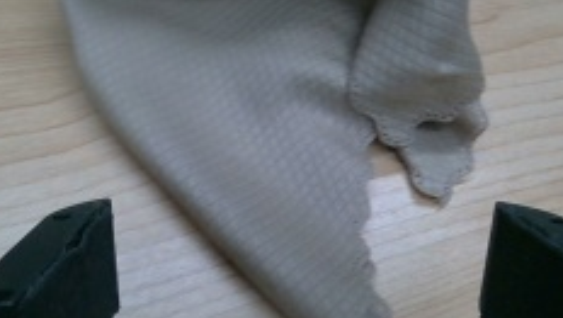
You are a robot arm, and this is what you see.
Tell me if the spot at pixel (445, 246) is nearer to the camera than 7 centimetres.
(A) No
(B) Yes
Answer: (A) No
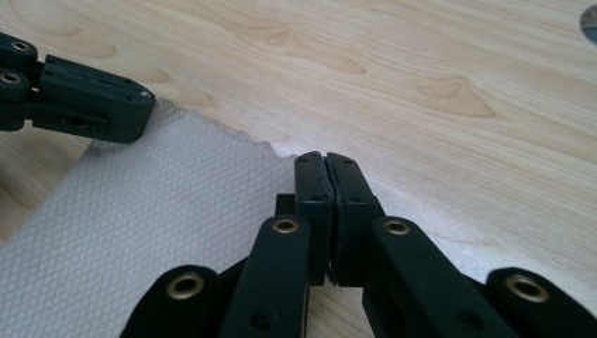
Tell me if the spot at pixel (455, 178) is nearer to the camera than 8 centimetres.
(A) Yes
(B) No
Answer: (B) No
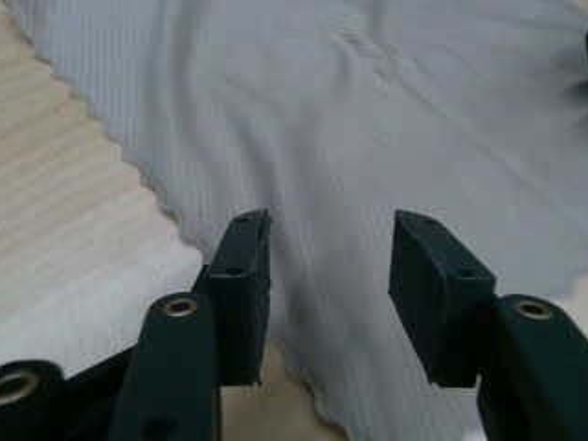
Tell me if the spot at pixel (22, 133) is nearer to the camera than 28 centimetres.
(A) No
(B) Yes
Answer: (B) Yes
